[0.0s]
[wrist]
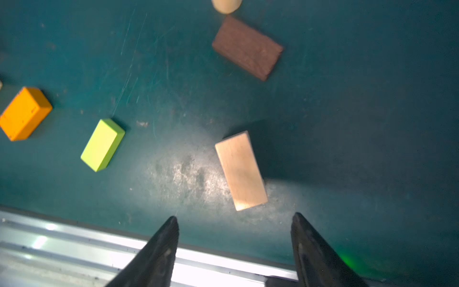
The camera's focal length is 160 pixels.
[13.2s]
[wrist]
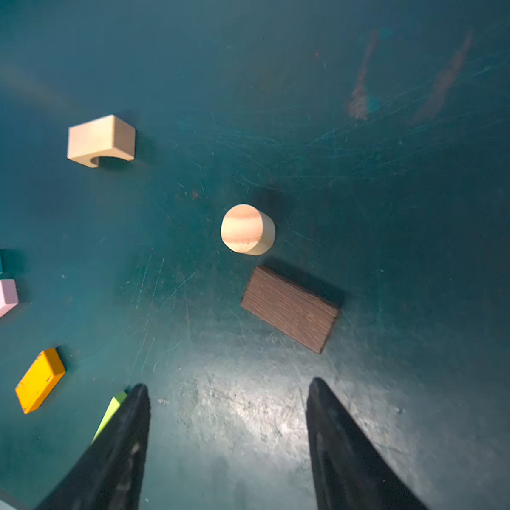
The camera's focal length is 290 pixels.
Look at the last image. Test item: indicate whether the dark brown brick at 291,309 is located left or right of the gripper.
Right.
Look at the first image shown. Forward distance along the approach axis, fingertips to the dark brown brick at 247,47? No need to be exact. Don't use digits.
Four inches.
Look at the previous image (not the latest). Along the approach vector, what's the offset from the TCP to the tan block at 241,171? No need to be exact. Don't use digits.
Two inches.
